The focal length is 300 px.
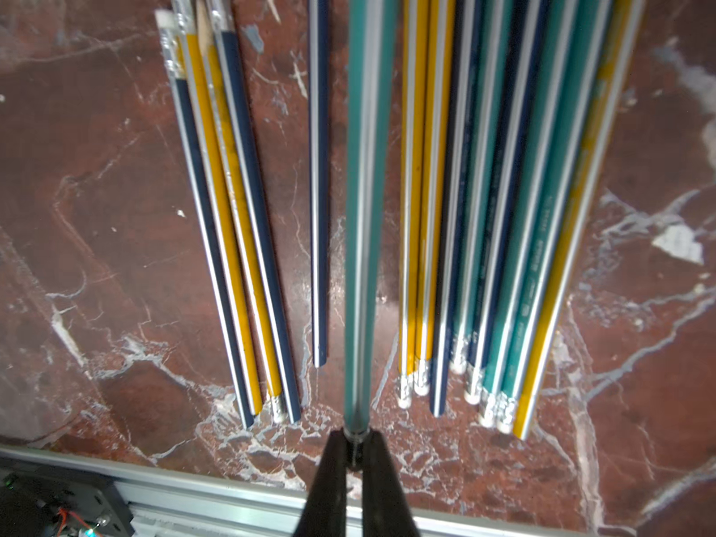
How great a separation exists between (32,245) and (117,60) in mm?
125

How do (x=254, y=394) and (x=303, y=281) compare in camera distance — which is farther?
(x=254, y=394)

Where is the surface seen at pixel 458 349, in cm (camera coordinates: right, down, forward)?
(4.2, 3.2, 12.9)

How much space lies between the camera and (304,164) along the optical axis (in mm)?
120

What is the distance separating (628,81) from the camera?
0.294 feet

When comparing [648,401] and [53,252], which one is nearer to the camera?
[648,401]

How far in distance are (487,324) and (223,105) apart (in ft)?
0.423

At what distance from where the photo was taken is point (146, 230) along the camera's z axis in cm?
15.0

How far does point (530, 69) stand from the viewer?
0.297 ft

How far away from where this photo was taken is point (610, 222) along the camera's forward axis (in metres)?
0.104

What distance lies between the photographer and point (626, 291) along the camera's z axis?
0.364 feet

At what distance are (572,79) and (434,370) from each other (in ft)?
0.356

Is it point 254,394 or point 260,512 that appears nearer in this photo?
point 254,394

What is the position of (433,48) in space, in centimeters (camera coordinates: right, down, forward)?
(2.3, -6.3, 9.4)

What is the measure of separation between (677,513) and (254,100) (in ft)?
0.826

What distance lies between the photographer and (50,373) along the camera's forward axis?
0.220 m

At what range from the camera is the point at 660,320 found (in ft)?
0.367
